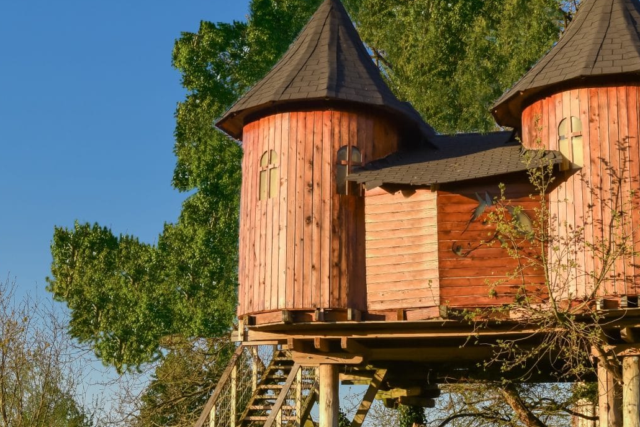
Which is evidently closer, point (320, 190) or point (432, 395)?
point (320, 190)

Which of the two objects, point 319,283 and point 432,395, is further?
point 432,395

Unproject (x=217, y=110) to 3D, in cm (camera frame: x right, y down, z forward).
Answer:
(-318, -319, 3690)

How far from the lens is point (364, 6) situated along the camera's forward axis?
1452 inches

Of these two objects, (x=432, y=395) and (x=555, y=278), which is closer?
(x=555, y=278)

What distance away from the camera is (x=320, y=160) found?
19.7m

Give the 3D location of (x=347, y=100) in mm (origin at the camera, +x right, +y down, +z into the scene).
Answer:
(452, -1877, 19757)

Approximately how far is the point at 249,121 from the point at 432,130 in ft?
11.2

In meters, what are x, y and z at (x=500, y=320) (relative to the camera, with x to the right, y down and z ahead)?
(2.73, 1.62, 18.40)

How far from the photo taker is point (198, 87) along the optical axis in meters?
37.2

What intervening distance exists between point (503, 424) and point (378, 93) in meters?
8.72

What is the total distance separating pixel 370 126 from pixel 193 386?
1340 cm

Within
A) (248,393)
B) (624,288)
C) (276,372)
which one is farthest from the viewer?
(248,393)

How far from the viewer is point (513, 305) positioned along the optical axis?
17442 millimetres

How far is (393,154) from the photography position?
2055 centimetres

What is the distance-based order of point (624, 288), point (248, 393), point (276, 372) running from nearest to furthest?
point (624, 288) → point (276, 372) → point (248, 393)

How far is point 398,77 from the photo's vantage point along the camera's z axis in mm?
35436

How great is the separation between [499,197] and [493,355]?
380 centimetres

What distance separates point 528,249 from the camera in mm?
18614

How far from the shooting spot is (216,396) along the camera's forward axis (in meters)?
22.2

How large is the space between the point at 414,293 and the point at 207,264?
16.7m

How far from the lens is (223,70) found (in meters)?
37.3

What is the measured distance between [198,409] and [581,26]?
15.4 m
